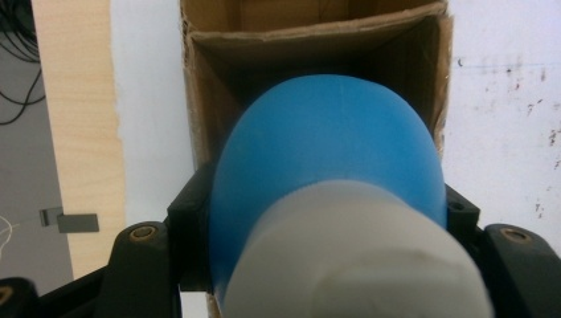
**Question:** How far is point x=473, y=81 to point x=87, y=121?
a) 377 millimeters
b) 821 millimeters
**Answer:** a)

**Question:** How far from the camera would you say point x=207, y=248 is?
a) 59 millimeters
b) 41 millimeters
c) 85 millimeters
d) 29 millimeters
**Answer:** c)

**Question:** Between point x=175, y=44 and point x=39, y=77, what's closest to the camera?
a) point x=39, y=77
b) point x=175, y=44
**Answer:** b)

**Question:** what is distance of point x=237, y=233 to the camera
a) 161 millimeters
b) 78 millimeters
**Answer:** b)

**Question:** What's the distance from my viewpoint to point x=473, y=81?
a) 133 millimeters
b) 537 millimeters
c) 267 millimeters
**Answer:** c)

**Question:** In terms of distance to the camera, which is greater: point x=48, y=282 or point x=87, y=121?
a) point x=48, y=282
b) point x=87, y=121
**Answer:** a)

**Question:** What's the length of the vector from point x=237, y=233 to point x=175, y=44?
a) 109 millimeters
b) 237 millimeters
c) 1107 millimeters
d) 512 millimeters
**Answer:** b)

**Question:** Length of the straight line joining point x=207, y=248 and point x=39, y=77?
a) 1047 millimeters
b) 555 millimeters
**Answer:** a)

